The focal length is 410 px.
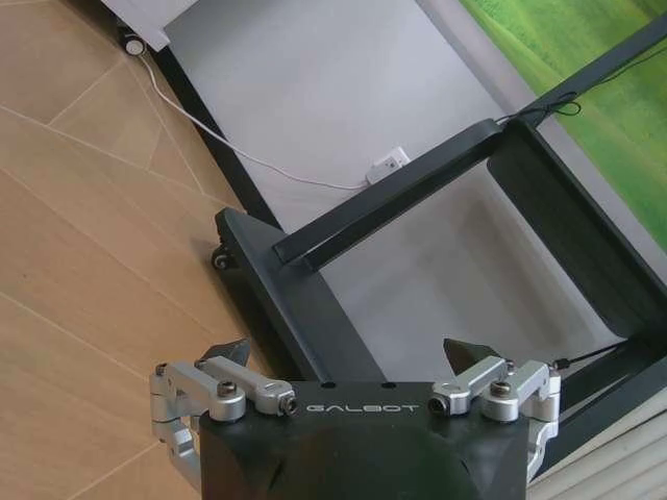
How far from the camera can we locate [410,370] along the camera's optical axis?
3.271 feet

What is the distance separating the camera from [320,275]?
3.305 feet

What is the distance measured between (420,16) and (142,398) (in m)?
1.103

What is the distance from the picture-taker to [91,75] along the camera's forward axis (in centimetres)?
71.1

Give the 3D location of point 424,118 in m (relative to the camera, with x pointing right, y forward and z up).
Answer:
(0.243, 1.039, 0.346)

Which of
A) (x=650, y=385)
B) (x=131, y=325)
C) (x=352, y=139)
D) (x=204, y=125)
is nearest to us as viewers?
(x=131, y=325)

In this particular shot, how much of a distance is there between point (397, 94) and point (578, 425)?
83.3 centimetres

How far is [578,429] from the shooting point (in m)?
0.649

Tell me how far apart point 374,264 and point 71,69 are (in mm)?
728

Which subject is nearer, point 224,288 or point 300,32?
point 224,288

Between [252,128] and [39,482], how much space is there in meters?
1.007

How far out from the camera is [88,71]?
71.5cm

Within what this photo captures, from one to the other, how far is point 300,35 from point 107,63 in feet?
1.711

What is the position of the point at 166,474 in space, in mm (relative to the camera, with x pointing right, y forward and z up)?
(-138, 343, -187)

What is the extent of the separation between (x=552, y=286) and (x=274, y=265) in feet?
2.187

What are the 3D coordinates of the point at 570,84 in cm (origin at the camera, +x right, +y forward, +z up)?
(51.2, 85.9, 35.9)

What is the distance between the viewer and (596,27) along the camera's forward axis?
0.976 meters

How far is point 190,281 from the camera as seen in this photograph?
1.927ft

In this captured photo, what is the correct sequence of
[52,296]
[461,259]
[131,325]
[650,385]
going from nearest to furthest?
1. [52,296]
2. [131,325]
3. [650,385]
4. [461,259]

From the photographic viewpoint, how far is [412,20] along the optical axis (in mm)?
1064

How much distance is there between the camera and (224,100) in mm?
1156

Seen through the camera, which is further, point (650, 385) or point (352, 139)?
point (352, 139)

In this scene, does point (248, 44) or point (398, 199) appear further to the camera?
point (248, 44)
